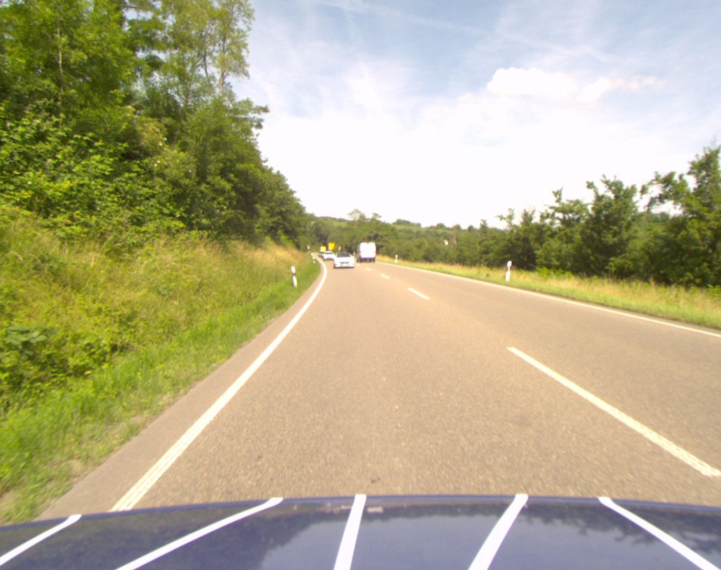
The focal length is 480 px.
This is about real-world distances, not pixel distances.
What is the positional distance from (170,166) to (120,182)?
162 inches

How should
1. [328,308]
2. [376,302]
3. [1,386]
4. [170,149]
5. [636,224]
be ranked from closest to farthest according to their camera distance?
[1,386]
[328,308]
[376,302]
[170,149]
[636,224]

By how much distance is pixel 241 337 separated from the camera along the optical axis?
32.1 ft

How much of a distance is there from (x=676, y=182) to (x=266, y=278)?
2449 cm

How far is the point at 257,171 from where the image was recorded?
26.5 meters

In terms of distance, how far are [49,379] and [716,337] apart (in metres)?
10.8

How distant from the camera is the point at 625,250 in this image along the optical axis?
38077 millimetres

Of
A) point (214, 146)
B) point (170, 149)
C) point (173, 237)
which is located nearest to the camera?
point (173, 237)

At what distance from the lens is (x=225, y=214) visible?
25.5m

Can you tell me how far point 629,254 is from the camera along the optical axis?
35475 mm

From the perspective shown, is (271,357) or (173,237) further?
(173,237)

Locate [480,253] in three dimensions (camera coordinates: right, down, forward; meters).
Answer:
(15.10, -4.12, 59.85)

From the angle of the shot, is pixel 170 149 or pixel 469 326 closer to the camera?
pixel 469 326

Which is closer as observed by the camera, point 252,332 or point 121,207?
point 252,332

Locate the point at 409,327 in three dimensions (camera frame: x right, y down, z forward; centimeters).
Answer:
(106, 90, 1035)

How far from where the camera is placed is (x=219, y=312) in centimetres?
1303

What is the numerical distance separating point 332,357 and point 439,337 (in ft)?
7.94

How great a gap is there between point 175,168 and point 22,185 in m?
8.89

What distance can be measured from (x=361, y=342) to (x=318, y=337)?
977 mm

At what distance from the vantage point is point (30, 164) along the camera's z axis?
35.9 ft

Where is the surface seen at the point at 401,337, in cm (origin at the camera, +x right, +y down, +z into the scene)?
(79, 99, 927)

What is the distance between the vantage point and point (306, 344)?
8.75 m

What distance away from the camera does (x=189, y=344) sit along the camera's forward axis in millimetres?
8253
